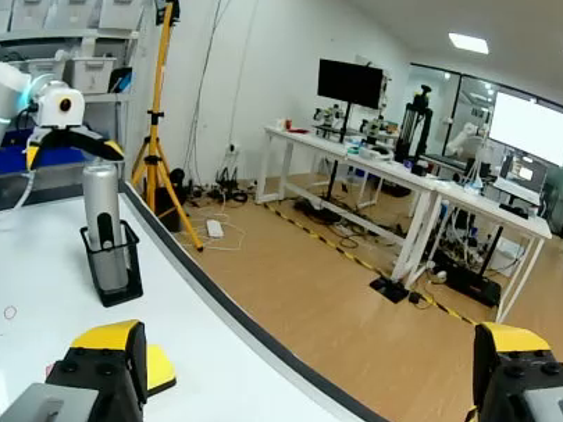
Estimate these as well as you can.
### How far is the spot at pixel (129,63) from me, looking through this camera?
About 1.70 m.

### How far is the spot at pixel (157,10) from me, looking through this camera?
About 1.72 m.

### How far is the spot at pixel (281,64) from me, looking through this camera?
About 3.05 m.

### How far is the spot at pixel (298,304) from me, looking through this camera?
About 1.61 m.

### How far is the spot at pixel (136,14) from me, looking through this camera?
About 1.32 m.

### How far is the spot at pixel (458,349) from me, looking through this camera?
About 1.31 m.

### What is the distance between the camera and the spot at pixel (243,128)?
About 3.06 m.

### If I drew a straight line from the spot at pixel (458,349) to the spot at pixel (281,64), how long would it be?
About 3.19 m.

